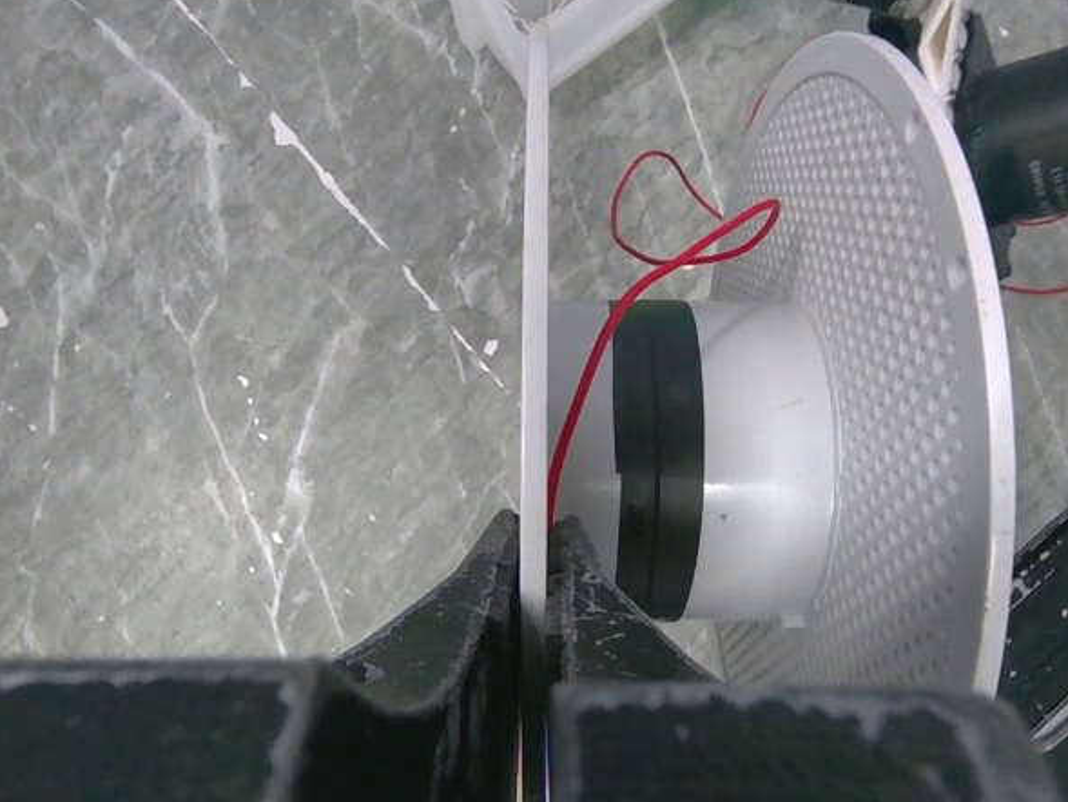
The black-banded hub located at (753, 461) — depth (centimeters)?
16.0 centimeters
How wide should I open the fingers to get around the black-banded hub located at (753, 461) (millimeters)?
55 millimeters
